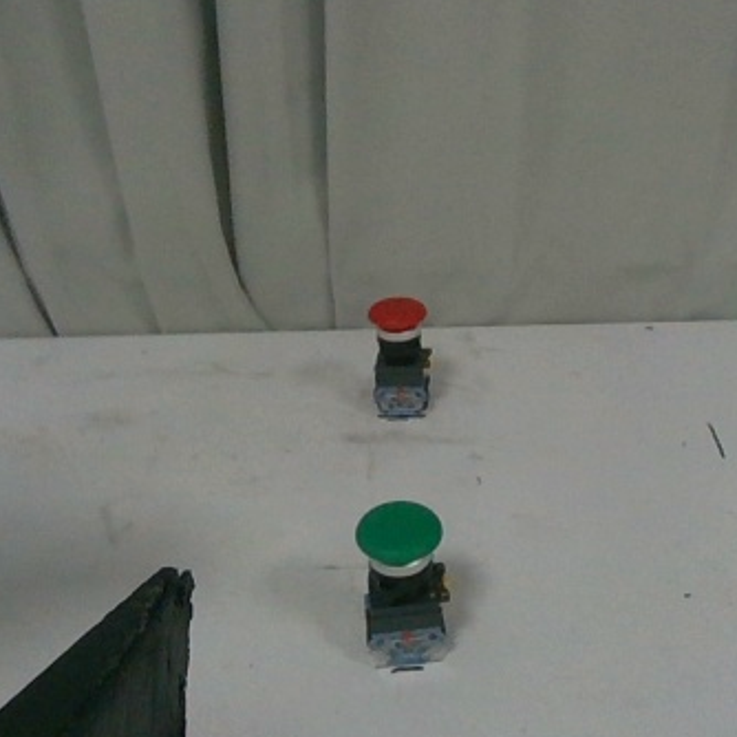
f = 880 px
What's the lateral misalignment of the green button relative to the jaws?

Left: 27mm

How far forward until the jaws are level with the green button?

Approx. 223mm

